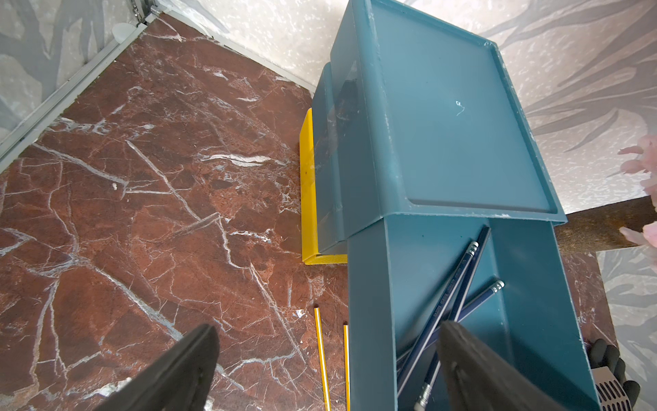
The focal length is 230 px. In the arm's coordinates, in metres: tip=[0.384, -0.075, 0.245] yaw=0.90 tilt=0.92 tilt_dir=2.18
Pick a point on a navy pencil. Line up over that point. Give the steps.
Navy pencil: at (432, 323)
Spot straight below the gripper: (263, 316)
Error right in the picture ≈ 0.127 m
Error up in the picture ≈ -0.003 m
Picture right, in the arm's axes = (cos(yaw), sin(yaw)) = (cos(0.90), sin(0.90)) = (0.622, 0.783)
Picture up, in the arm's axes = (-sin(yaw), cos(yaw)) = (-0.783, 0.622)
Move = error right · picture right + error up · picture up = 0.127 · (0.622, 0.783) + (-0.003) · (-0.783, 0.622) = (0.081, 0.098) m
New position = tip + move = (0.384, -0.075) + (0.081, 0.098) = (0.465, 0.023) m
Distance to move = √(0.081² + 0.098²) = 0.127 m
Lined up to begin with (within 0.02 m)? 0.127 ≥ 0.02, so no
